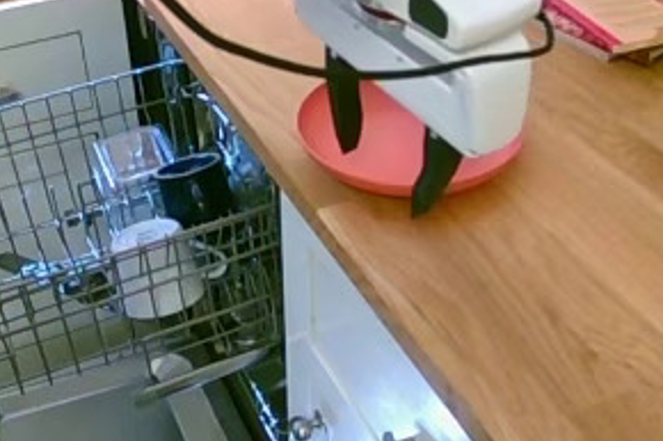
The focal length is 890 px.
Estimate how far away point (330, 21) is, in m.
0.63
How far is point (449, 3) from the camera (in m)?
0.49
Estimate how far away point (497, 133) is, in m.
0.53
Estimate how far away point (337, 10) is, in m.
0.61
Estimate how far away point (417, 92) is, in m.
0.56
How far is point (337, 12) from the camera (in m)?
0.61
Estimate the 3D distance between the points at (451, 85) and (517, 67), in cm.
4.0
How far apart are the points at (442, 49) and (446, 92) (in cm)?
3.7
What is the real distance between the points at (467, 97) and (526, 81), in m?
0.04
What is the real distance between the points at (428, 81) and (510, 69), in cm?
5.7
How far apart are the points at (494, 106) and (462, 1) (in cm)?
6.7
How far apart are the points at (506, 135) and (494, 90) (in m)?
0.04
